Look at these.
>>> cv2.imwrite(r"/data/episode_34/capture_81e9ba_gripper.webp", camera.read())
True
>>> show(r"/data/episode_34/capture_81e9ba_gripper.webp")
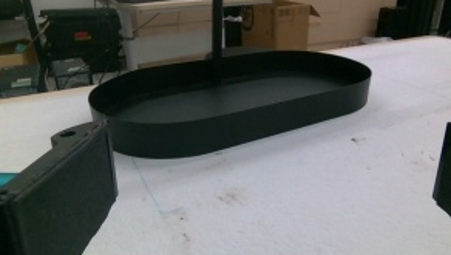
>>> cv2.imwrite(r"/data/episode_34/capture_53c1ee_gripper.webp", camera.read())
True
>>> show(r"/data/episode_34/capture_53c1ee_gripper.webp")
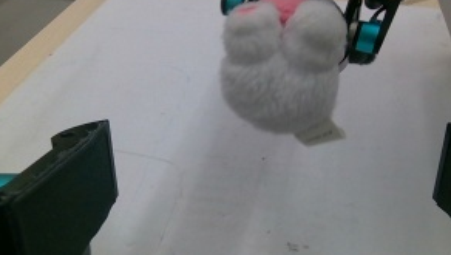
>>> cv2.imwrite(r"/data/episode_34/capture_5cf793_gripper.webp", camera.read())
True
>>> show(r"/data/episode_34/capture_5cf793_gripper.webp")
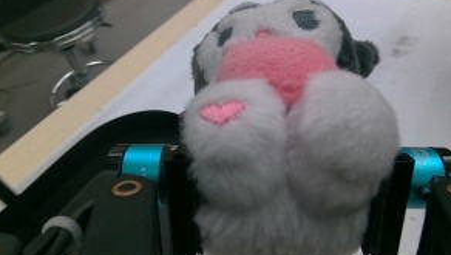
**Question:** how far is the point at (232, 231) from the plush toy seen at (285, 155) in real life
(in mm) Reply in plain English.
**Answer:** Estimated: 19 mm.

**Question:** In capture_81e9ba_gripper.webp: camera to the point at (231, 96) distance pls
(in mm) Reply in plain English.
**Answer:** It's about 375 mm away.

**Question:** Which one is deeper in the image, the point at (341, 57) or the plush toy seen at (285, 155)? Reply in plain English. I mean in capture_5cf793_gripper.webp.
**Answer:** The point at (341, 57) is more distant.

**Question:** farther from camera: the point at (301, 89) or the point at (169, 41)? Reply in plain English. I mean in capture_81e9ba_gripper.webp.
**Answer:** The point at (169, 41), by depth.

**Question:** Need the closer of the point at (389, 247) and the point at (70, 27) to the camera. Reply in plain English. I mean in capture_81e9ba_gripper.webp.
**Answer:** Going with the point at (389, 247).

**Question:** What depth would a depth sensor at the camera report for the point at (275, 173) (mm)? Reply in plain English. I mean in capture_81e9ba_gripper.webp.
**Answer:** 238 mm.

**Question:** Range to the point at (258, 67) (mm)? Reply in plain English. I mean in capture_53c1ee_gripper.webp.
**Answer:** The point at (258, 67) sits about 125 mm away.

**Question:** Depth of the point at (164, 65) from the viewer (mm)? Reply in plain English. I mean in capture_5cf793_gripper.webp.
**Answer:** Roughly 459 mm from the viewpoint.

